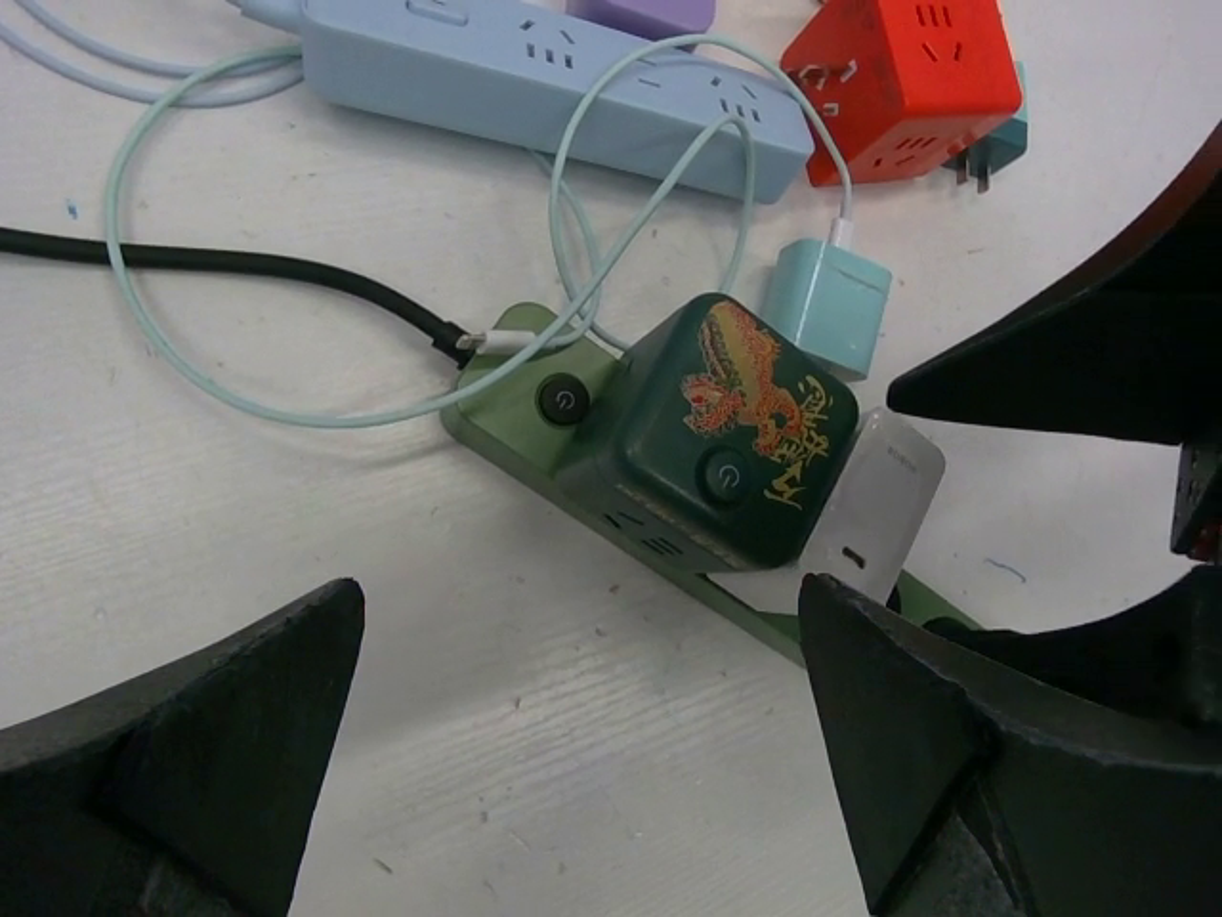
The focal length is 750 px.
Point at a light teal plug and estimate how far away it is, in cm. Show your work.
Pixel: (829, 295)
Opposite edges: (771, 287), (878, 326)
Apparent size = √((878 − 771)² + (326 − 287)²) = 114 px
Physical size ≈ 4.3 cm
Distance = focal length × physical size / apparent size = 750 × 4.3 / 114 = 28.3 cm
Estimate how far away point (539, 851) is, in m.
0.24
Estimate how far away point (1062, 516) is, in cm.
33.6
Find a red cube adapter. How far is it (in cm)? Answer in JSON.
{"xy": [909, 81], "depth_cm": 25.8}
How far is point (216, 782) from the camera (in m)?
0.09
